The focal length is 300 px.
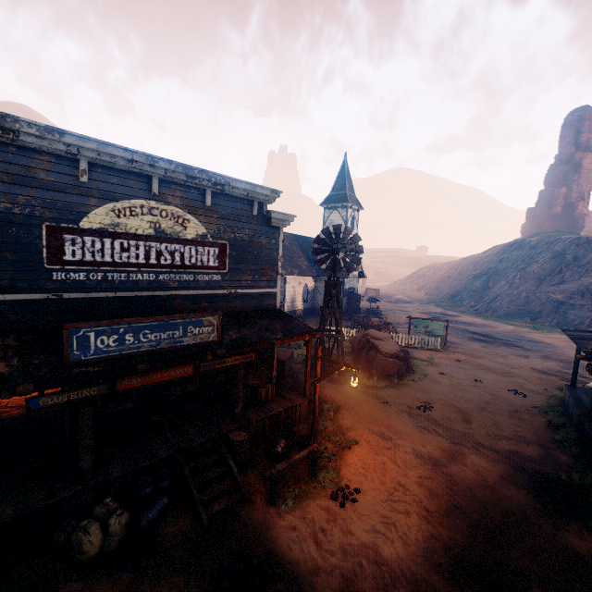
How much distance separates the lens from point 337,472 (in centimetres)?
893

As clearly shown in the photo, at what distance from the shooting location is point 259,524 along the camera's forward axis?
7012mm

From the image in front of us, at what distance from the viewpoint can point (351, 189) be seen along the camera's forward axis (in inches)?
1421

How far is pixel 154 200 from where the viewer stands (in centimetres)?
870

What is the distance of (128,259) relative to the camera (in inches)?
330

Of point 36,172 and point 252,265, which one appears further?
point 252,265

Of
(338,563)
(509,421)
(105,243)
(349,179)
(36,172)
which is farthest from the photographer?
(349,179)

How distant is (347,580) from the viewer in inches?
231

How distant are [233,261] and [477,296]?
57263 millimetres

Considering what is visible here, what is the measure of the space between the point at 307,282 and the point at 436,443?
26.1m

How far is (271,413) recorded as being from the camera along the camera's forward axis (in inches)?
403

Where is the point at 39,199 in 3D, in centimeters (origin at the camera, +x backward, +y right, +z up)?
(-695, -602, 227)

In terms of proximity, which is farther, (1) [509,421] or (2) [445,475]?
(1) [509,421]

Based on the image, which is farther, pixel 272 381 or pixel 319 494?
pixel 272 381

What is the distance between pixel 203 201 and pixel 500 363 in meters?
22.0

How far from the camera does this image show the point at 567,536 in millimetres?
7125

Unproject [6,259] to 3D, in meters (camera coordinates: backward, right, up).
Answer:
(-6.66, -6.52, 0.82)

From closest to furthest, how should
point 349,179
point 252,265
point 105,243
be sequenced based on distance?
point 105,243 < point 252,265 < point 349,179

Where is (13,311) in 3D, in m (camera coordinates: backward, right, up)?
(-6.84, -6.53, -0.35)

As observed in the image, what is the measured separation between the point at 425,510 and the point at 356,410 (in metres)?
5.23

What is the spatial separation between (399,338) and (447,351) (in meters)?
3.78

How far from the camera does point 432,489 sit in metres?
8.45

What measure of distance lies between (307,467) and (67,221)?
31.1ft
